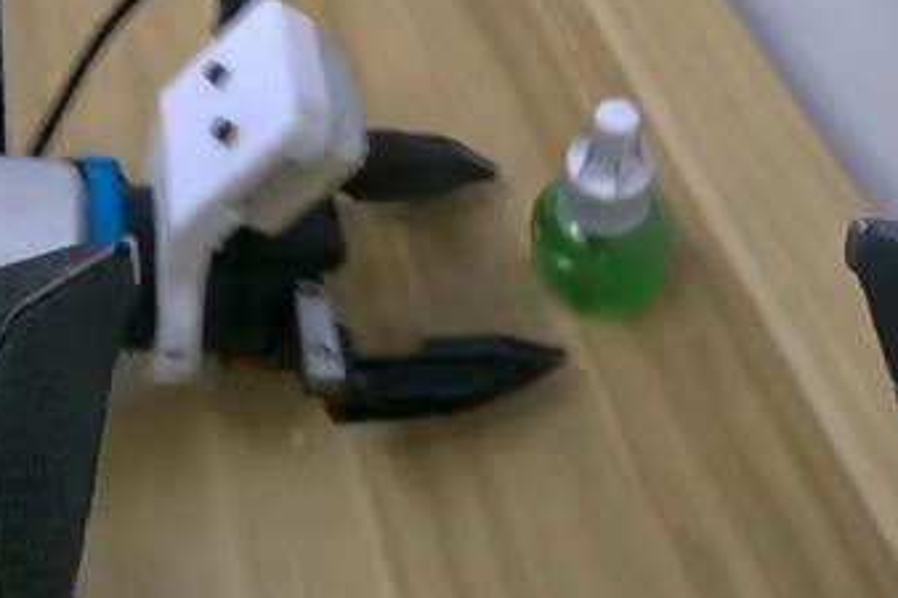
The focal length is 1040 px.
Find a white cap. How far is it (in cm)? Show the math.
Location: (607, 168)
Edge pixels: (567, 167), (652, 167)
Apparent span = 652 - 567 = 85 px
True span ~ 2.6 cm
Distance from the camera = focal length * true span / apparent span = 1040 * 2.6 / 85 = 31.8 cm
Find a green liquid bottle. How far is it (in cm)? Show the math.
Location: (601, 221)
Edge pixels: (531, 231), (656, 195)
Apparent span = sqrt((656 - 531)**2 + (231 - 195)**2) = 130 px
True span ~ 4.3 cm
Distance from the camera = focal length * true span / apparent span = 1040 * 4.3 / 130 = 34.4 cm
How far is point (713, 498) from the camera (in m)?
0.305
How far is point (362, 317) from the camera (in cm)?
35.2
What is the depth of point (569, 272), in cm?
34.0
